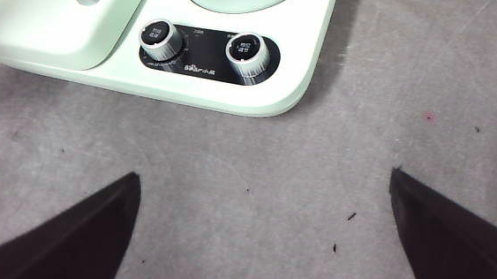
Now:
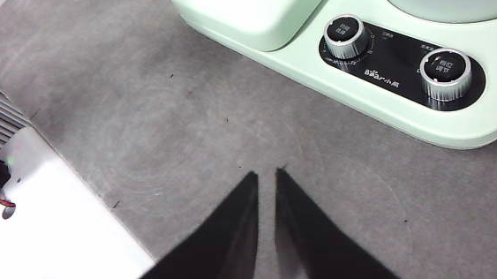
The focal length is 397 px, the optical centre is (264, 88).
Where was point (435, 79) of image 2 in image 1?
[241, 60]
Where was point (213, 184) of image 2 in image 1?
hidden
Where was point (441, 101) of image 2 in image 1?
[250, 77]
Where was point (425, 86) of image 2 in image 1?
[236, 68]
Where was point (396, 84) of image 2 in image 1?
[213, 72]
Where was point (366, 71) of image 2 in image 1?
[186, 67]
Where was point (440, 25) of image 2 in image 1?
[240, 15]
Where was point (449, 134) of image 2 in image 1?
[261, 102]
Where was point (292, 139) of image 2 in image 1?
[135, 149]
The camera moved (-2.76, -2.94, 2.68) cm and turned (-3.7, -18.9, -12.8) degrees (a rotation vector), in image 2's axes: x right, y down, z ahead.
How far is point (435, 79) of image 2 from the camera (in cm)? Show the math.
Same point in image 1: (241, 60)
Lens distortion: small
Corrected for the turn = (241, 60) rotated by (3.7, 18.9, 12.8) degrees = (384, 43)
Parallax in x = 384 - 435 = -51 px
Pixels from centre = 384 - 264 = 120 px
Depth = (focal length * move right - pixels from centre * move ahead) / parallax = (397 * (-2.76) - 120 * 2.68) / (-51) = (-1095.72 - 321.6) / (-51) = -1417.32 / (-51) = 27.8 cm
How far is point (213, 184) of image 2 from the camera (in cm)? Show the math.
Same point in image 1: hidden, so can't triangulate
Estimated depth ~ 38.7 cm
